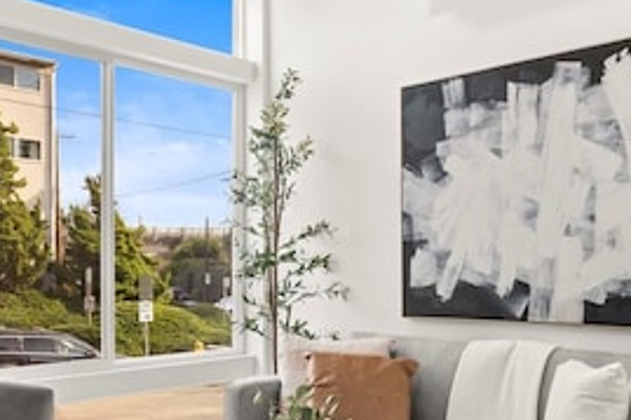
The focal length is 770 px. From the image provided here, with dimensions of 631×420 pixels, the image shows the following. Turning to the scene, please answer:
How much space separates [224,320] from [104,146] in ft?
3.80

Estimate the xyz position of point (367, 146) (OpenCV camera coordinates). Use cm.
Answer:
(26, -30, 388)

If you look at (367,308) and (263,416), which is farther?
(367,308)

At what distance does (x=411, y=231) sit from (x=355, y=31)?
110 centimetres

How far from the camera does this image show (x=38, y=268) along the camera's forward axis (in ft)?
11.7

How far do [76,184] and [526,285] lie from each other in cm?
213

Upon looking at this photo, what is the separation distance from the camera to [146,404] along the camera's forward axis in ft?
13.0

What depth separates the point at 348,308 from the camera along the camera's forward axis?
390 cm

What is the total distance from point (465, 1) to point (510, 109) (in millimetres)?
578

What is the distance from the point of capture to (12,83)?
3604 mm

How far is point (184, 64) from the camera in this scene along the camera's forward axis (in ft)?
13.7

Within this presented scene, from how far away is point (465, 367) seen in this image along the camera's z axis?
2.94m

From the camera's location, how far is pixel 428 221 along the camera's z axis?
11.5ft

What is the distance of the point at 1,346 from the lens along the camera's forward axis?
3.41 m

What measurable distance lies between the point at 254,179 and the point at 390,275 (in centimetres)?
95

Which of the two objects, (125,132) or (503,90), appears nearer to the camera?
(503,90)

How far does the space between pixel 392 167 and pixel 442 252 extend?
1.74 ft

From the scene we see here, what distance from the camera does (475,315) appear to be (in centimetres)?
330

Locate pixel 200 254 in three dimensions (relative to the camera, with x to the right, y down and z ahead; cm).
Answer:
(-62, 25, 423)

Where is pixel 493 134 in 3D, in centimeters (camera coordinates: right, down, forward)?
(75, -31, 330)
